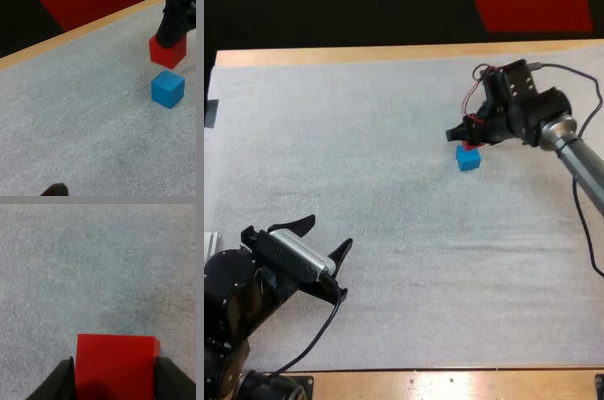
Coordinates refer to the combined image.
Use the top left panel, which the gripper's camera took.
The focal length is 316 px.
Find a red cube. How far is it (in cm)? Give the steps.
Position in the image: (168, 54)
Opposite edges: (150, 52), (186, 51)
Span in the image = sqrt((186 - 150)**2 + (52 - 51)**2) = 36 px
True span ~ 5.3 cm
Distance = focal length * true span / span in the image = 316 * 5.3 / 36 = 46.5 cm
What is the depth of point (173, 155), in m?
0.433
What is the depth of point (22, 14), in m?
0.884
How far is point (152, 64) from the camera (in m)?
0.578
